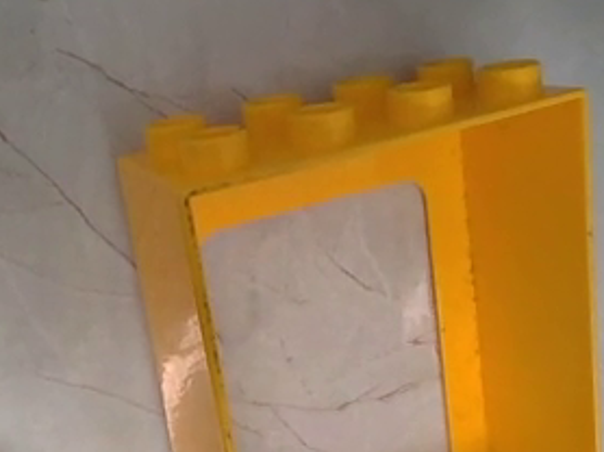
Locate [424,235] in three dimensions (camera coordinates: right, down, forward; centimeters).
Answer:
(2.2, 0.2, 15.9)

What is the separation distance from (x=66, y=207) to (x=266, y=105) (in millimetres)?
36

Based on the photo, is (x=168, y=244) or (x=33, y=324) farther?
(x=33, y=324)

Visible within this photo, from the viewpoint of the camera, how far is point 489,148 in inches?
5.79

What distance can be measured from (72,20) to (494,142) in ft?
0.235

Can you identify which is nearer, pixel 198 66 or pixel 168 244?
pixel 168 244

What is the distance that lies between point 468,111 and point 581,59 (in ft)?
0.181

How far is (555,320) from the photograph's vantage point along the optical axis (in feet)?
0.471

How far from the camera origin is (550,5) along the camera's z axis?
0.159 metres

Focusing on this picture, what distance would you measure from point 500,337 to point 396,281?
2.1 centimetres

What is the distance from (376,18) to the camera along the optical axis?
0.146 metres

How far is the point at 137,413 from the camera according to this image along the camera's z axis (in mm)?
144

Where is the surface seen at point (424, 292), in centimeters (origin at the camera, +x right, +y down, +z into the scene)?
(2.2, 1.2, 16.1)

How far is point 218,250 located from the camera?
0.470ft

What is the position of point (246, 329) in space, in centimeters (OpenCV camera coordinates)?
(-1.0, 1.8, 14.8)

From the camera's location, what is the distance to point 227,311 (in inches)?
5.76

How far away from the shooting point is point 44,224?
13.1 cm

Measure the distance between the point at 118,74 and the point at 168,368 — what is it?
4.6 cm

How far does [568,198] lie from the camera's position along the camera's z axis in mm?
134

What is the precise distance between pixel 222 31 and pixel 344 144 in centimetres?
3.5
